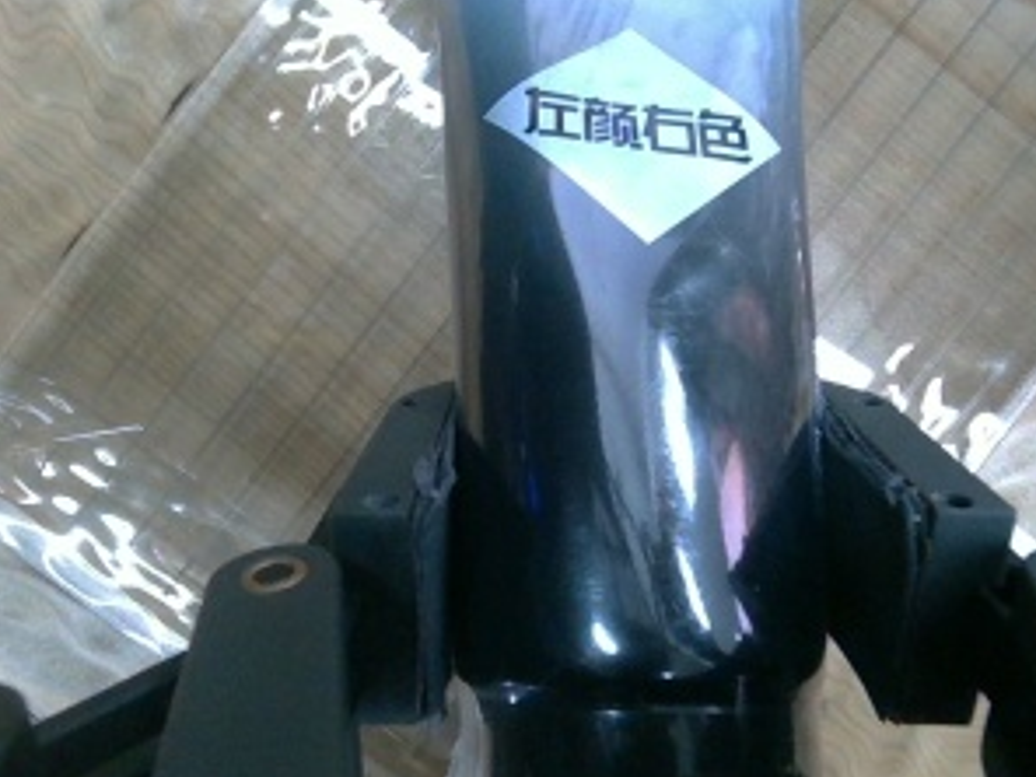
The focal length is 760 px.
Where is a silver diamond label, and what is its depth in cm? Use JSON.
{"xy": [628, 124], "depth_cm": 7.8}
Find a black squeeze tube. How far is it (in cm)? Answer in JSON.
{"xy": [635, 582], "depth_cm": 7.5}
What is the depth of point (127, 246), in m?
0.14
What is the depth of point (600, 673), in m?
0.07
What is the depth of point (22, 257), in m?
0.14
